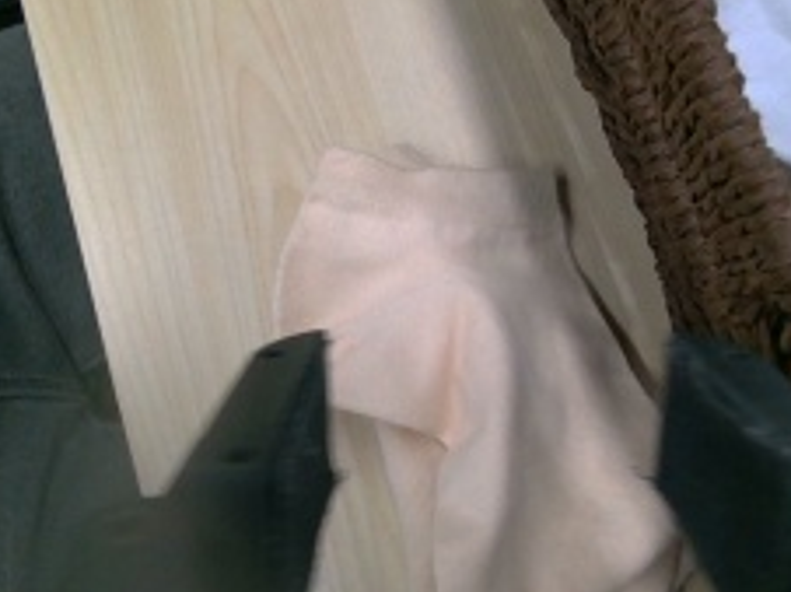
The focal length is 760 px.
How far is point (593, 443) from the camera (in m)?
0.198
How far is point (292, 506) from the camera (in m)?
0.077
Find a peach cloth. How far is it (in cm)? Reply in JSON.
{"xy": [428, 264], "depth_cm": 20.5}
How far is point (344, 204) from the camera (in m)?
0.210
